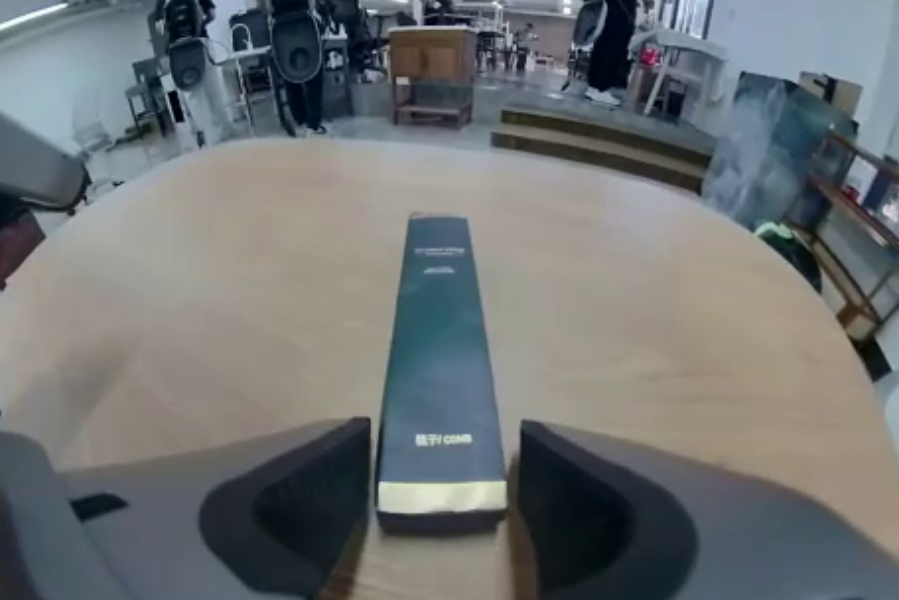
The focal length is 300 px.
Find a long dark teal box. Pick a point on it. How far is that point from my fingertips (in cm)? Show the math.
Where the fingertips would meet: at (423, 416), depth: about 10.7 cm
Long dark teal box: at (440, 362), depth: about 10.7 cm
Ahead = object depth - fingertip depth = 10.7 - 10.7 = 0.0 cm
Right of the fingertips: about 0.6 cm
Down from the fingertips: about -2.2 cm
Distance = sqrt(ahead^2 + right^2 + down^2) = sqrt(0.0^2 + 0.6^2 + (-2.2)^2) = 2.3 cm
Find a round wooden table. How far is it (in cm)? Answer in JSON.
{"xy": [202, 285], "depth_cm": 18.3}
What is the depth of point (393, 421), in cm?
9.3
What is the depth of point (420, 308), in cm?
12.0
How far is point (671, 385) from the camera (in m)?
0.13
